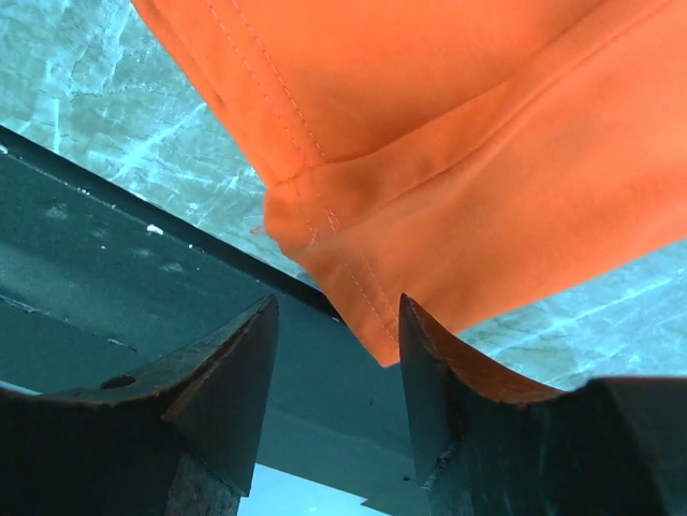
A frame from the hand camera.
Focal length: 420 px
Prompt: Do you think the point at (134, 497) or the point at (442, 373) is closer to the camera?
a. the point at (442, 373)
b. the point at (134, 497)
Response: b. the point at (134, 497)

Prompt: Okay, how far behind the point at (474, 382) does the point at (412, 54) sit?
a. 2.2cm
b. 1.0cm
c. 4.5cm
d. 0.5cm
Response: c. 4.5cm

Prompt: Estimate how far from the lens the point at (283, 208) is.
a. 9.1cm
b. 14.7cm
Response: b. 14.7cm

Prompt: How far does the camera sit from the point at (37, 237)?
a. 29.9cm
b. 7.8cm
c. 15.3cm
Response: c. 15.3cm

